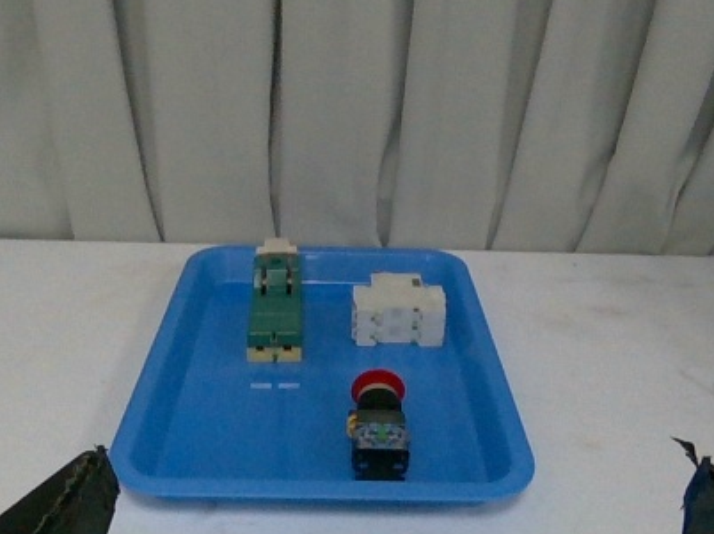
From the wrist camera view, how far is the blue tray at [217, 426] from the fingertips?
16.3 inches.
